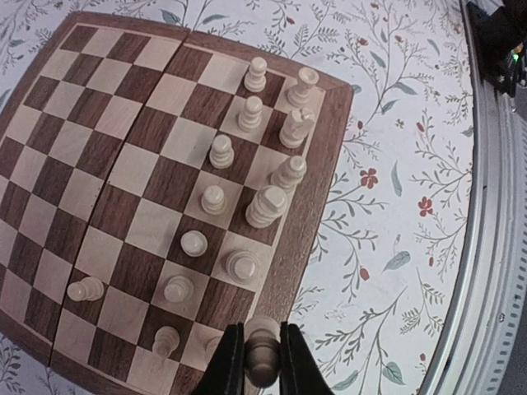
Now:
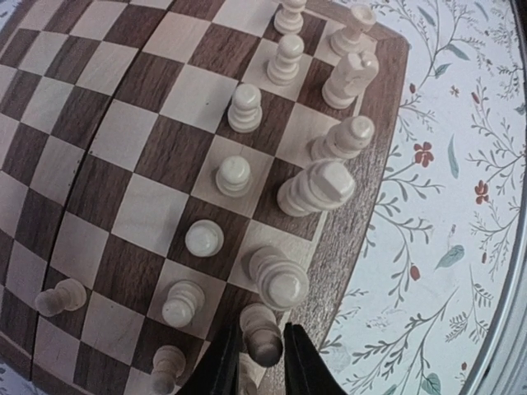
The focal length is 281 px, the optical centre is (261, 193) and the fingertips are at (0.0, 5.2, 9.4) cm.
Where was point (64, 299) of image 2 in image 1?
[87, 291]
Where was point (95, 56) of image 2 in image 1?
[109, 107]
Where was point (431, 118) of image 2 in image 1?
[376, 148]
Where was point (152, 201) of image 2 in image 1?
[156, 218]
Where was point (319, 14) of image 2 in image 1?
[279, 72]
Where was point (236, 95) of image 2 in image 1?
[214, 143]
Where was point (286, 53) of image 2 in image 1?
[250, 111]
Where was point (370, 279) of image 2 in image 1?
[325, 279]
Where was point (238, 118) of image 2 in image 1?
[216, 158]
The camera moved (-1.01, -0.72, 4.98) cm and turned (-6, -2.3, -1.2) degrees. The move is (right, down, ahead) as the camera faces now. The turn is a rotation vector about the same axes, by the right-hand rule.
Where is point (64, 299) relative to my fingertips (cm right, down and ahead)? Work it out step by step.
Match in image 1: (87, 291)
Lens distortion: too large to triangulate
Estimated depth ≈ 9.9 cm
Right of the camera ≈ -9.0 cm
Down from the camera ≈ 4.8 cm
Offset = (right, down, depth) − fingertips = (-9.0, 4.8, 9.9) − (0.0, 5.2, 9.4) = (-9.0, -0.4, 0.5) cm
Between the fingers? no
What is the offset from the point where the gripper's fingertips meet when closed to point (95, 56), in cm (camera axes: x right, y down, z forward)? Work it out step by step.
Match in image 1: (109, 107)
Lens distortion: too large to triangulate
Estimated depth ≈ 12.6 cm
Right of the camera ≈ -9.3 cm
Down from the camera ≈ -7.7 cm
Offset = (right, down, depth) − fingertips = (-9.3, -7.7, 12.6) − (0.0, 5.2, 9.4) = (-9.3, -12.9, 3.2) cm
Between the fingers? no
